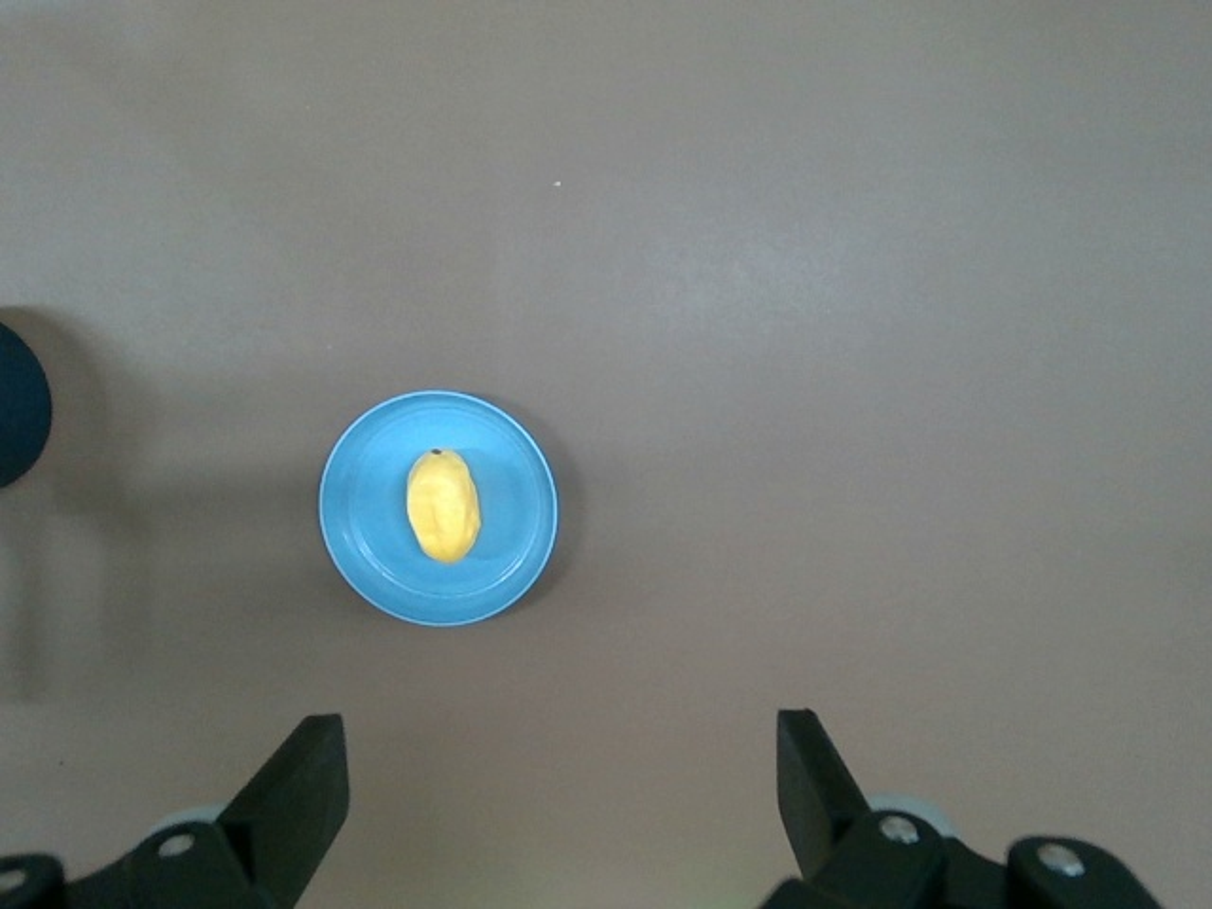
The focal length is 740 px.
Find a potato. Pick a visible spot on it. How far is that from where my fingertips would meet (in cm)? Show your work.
Where the fingertips would meet: pixel (562, 724), depth ≈ 16.4 cm
Potato: pixel (442, 506), depth ≈ 55.7 cm
Forward = object depth − fingertip depth = 55.7 − 16.4 = 39.3 cm
Right of the fingertips ≈ -11.7 cm
Down from the fingertips ≈ -2.3 cm
Distance = √(forward² + right² + down²) = √(39.3² + (-11.7)² + (-2.3)²) = 41.1 cm
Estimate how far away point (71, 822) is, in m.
0.670
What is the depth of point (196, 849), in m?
0.102
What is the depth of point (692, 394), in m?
0.607
